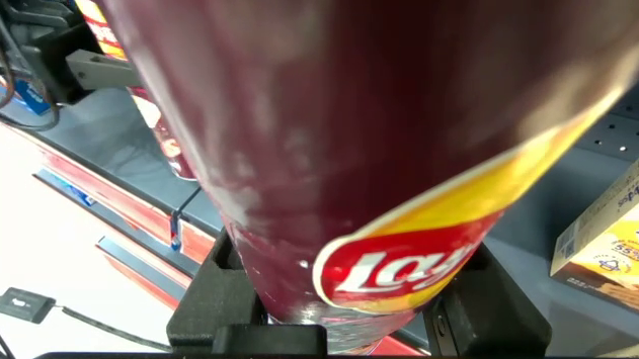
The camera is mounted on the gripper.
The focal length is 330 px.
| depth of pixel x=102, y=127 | 46.1cm. |
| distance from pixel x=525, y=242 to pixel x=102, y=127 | 52.9cm. |
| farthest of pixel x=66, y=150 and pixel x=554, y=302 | Pixel x=66, y=150. |
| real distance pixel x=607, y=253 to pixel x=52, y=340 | 176.4cm. |
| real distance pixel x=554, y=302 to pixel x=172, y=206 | 37.0cm. |
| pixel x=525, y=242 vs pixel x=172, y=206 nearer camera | Pixel x=525, y=242. |
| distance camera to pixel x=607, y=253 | 23.0cm. |
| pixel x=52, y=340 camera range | 131.5cm. |
